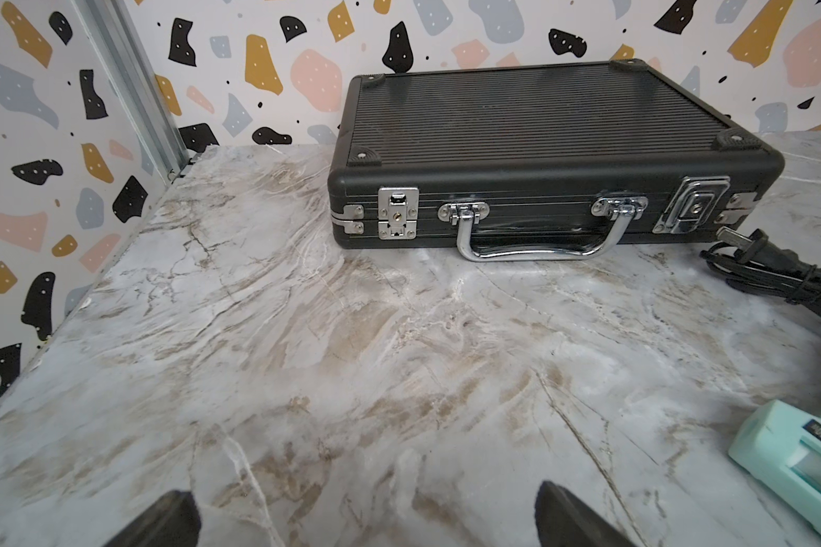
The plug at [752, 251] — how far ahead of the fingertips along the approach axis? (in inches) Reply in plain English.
The fingertips would draw level with the plug at [752, 251] after a forward move of 5.7 inches.
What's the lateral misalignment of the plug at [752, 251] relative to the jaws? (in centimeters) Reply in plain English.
Laterally, the plug at [752, 251] lies away from the gripper tips by 23.6 centimeters to the right.
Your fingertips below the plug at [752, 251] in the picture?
Yes.
